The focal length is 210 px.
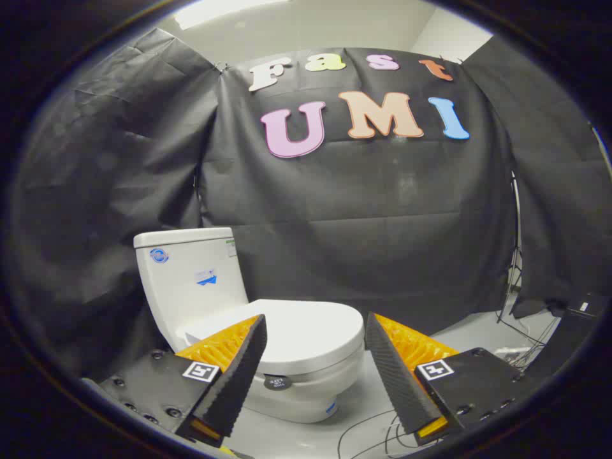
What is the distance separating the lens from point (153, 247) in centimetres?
43.5

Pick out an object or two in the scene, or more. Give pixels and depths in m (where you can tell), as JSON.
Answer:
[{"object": "small dark round tag", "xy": [278, 382]}, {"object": "black cloth wall", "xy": [387, 210], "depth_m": 0.760}, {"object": "dark box", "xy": [571, 325]}, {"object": "bright ceiling lamp", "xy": [215, 8]}, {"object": "white toilet", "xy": [306, 333]}, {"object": "pale grey floor", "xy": [468, 331], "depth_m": 0.664}]

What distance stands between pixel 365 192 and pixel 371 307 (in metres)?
0.55

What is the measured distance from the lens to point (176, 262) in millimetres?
493

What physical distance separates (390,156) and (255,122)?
64.8 cm

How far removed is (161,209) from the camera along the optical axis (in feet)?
2.16

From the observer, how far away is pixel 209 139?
0.90 m

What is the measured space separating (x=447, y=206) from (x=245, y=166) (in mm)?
893

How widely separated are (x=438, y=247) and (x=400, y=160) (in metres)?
0.44

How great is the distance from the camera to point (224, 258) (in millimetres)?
665

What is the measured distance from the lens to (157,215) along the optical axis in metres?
0.63

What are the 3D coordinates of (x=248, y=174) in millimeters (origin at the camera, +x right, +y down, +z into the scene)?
(-262, -281, 888)

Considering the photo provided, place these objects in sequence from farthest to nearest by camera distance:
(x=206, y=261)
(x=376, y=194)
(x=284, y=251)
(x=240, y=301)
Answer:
(x=284, y=251) > (x=376, y=194) > (x=240, y=301) > (x=206, y=261)

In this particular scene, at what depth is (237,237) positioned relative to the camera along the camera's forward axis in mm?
904

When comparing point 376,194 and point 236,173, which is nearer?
point 376,194

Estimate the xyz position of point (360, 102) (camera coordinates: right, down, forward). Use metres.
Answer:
(0.224, -0.643, 0.736)

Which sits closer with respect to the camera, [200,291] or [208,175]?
[200,291]

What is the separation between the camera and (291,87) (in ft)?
2.67
